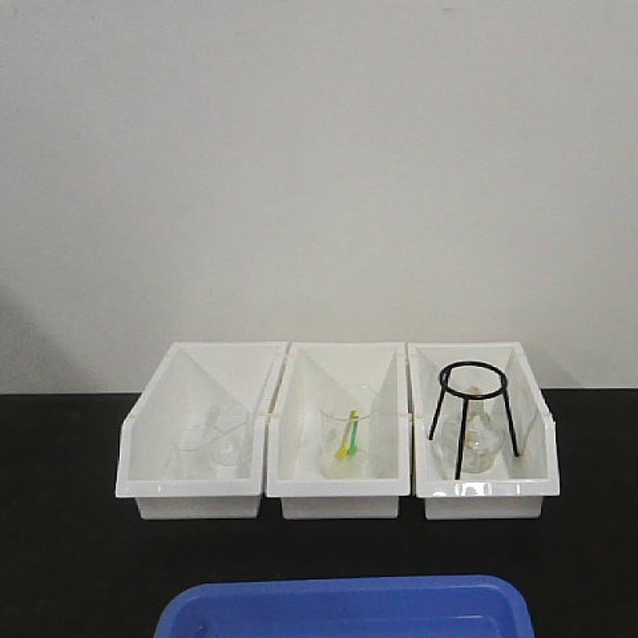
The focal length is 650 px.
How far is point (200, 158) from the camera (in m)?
0.843
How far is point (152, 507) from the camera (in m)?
0.735
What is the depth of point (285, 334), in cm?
94.4
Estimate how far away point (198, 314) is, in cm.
92.9
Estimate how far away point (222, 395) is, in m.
0.907
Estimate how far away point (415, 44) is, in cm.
79.1
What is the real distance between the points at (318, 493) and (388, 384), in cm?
23.3
